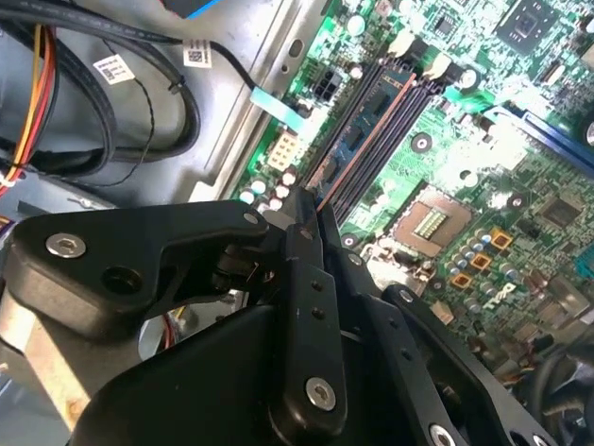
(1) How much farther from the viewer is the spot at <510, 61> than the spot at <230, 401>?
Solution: around 12.7 cm
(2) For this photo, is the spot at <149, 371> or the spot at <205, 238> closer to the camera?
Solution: the spot at <149, 371>
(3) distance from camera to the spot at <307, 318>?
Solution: around 7.9 cm
